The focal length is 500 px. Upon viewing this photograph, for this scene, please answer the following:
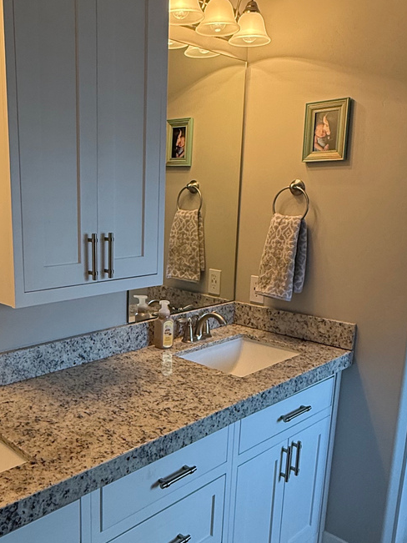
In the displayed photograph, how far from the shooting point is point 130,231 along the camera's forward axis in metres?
1.49

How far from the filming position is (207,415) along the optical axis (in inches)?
52.1

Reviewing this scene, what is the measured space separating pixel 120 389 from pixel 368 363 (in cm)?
101

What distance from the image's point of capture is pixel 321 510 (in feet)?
6.83

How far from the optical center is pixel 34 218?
1.23m

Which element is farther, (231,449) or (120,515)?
(231,449)

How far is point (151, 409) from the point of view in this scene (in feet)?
4.38

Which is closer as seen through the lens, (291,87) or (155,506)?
(155,506)

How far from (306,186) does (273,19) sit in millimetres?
691

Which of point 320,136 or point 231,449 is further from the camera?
point 320,136

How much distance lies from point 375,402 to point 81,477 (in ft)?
4.33

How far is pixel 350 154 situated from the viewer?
1962 mm

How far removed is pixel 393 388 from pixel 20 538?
1450 mm

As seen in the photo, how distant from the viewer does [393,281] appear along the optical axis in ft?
6.20

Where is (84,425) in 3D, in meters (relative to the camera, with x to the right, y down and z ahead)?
(-0.31, 0.40, 1.21)

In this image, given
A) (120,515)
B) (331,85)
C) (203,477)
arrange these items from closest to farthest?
(120,515) < (203,477) < (331,85)

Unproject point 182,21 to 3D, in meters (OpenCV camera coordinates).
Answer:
(-0.10, -0.89, 1.87)

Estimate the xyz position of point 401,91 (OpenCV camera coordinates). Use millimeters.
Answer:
(644, -592, 1831)

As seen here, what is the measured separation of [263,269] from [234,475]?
0.90 metres

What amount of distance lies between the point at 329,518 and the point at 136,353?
1104mm

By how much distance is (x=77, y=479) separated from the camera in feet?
3.25

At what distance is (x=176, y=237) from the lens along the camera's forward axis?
211cm

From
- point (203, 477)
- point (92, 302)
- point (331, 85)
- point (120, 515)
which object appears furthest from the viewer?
point (331, 85)
